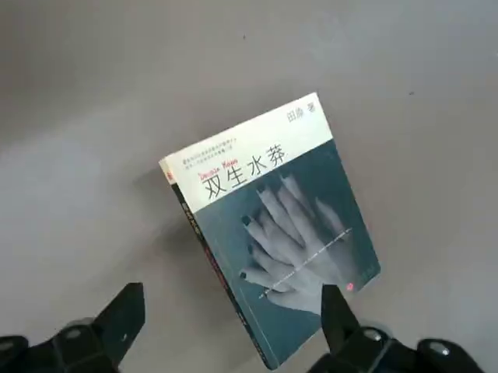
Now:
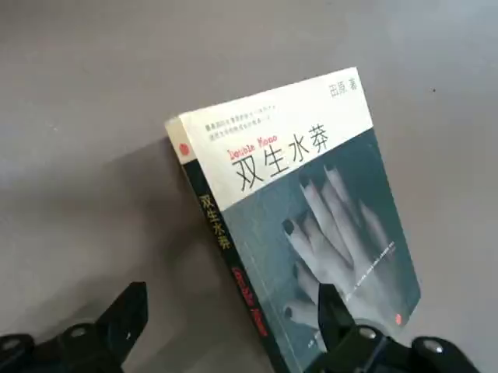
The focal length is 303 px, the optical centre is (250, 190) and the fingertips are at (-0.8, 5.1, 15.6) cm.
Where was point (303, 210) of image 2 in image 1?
[258, 208]
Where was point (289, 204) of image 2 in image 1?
[247, 205]
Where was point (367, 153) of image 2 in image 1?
[326, 160]
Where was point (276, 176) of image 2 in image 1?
[237, 186]
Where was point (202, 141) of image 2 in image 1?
[180, 170]
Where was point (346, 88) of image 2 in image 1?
[304, 112]
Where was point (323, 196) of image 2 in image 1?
[278, 196]
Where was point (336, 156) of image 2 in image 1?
[292, 166]
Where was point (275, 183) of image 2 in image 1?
[236, 191]
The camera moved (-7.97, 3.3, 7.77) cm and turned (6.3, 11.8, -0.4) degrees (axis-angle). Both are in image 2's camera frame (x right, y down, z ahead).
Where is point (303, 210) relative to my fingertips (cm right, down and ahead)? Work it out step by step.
Same point in image 1: (258, 208)
Lens distortion: small
Without the rotation = (258, 208) rotated by (-6.3, -11.8, 0.4) degrees = (194, 242)
Parallax in x = 194 - 303 = -109 px
Pixels from centre = 194 - 250 = -56 px
Depth = (focal length · move right - pixels from centre · move ahead) / parallax = (303 · (-7.97) - (-56) · 7.77) / (-109) = (-2414.91 - (-435.12)) / (-109) = -1979.79 / (-109) = 18.2 cm
Right of the camera = (x - centre x) · depth / focal length = (303 - 250) · 18.2 / 303 = 3.2 cm
Down from the camera = (y - centre y) · depth / focal length = (210 - 190) · 18.2 / 303 = 1.2 cm
Offset = (right, down, depth) - fingertips = (3.2, 1.2, 18.2) - (-0.8, 5.1, 15.6) = (4.0, -3.9, 2.6) cm
Between the fingers? no
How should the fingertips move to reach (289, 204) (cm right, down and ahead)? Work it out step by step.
Same point in image 1: (247, 205)
Lens distortion: small
Without the rotation = (247, 205) rotated by (-6.3, -11.8, 0.4) degrees = (183, 239)
Parallax in x = 183 - 289 = -106 px
Pixels from centre = 183 - 250 = -67 px
Depth = (focal length · move right - pixels from centre · move ahead) / parallax = (303 · (-7.97) - (-67) · 7.77) / (-106) = (-2414.91 - (-520.59)) / (-106) = -1894.32 / (-106) = 17.9 cm
Right of the camera = (x - centre x) · depth / focal length = (289 - 250) · 17.9 / 303 = 2.3 cm
Down from the camera = (y - centre y) · depth / focal length = (204 - 190) · 17.9 / 303 = 0.8 cm
Offset = (right, down, depth) - fingertips = (2.3, 0.8, 17.9) - (-0.8, 5.1, 15.6) = (3.1, -4.3, 2.3) cm
Between the fingers? no
